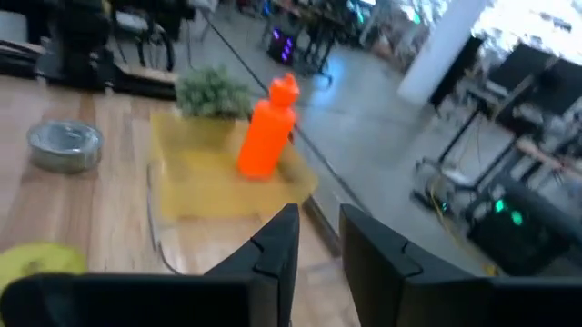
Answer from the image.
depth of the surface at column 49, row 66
56.4 centimetres.
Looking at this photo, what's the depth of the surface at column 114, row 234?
35.8 centimetres.
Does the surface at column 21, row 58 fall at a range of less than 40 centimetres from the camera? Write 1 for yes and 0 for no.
0
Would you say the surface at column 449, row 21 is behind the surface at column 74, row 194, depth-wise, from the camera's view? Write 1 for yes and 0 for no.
1
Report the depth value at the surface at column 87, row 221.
35.9 centimetres.
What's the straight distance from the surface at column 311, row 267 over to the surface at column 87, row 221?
30.0 centimetres.
